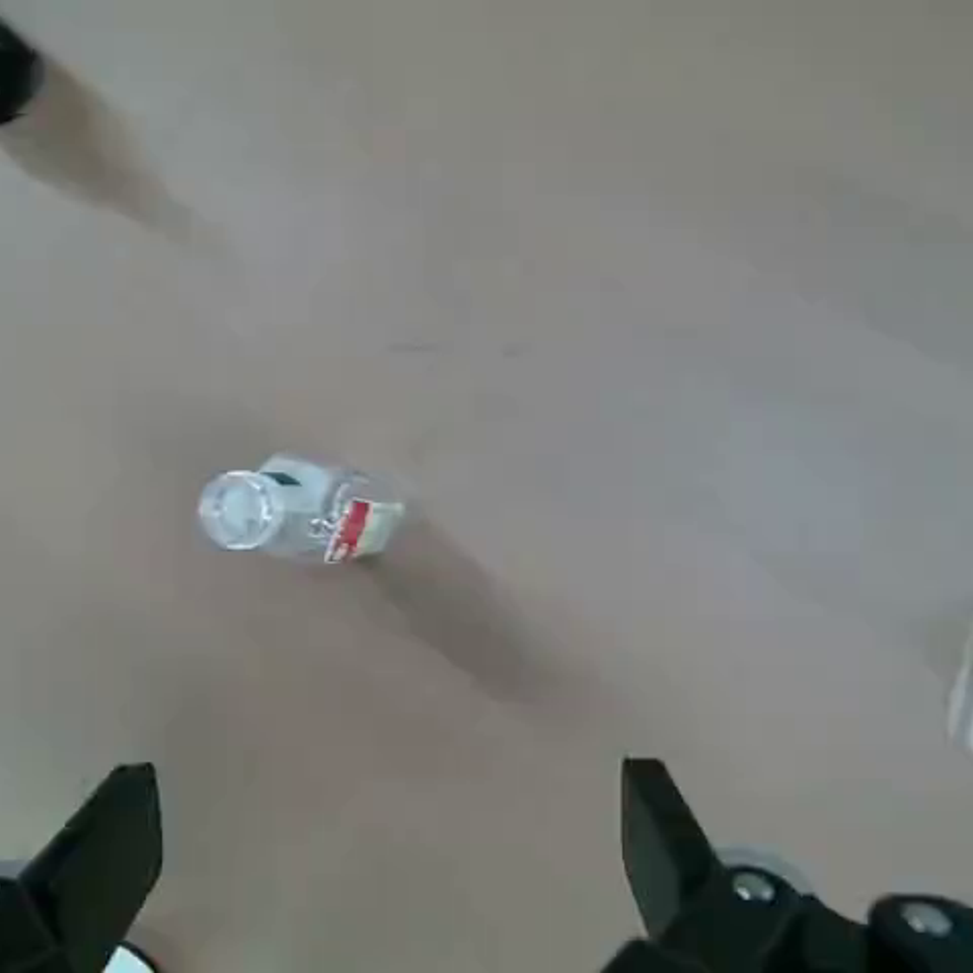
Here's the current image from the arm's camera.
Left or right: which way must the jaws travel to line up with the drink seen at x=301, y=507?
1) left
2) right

1) left

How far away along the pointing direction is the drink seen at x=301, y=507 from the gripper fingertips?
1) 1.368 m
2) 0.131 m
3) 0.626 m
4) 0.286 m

4) 0.286 m

